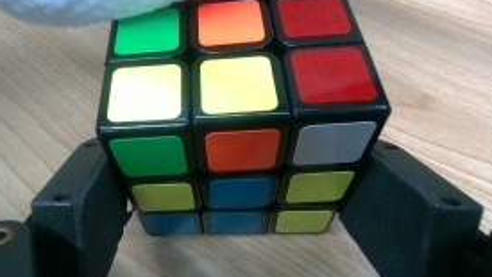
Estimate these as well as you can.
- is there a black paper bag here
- No.
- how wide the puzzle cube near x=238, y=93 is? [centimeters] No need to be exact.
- 5 centimeters.
